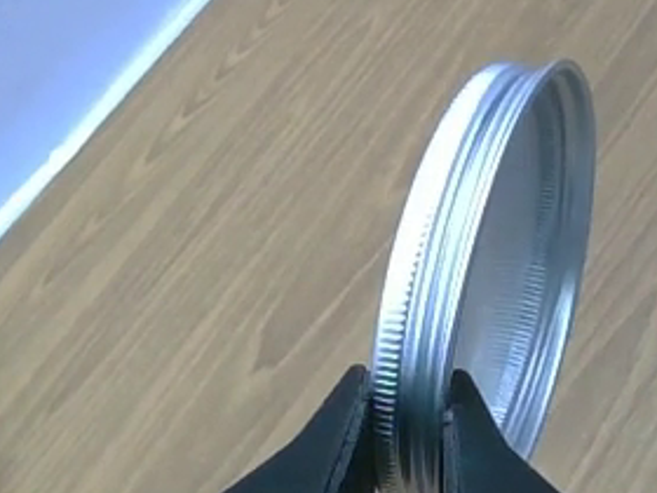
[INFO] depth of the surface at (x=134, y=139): 581 mm
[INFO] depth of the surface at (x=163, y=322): 485 mm
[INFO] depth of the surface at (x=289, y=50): 550 mm
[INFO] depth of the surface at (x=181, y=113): 571 mm
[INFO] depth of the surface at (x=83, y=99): 623 mm
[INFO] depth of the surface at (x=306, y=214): 474 mm
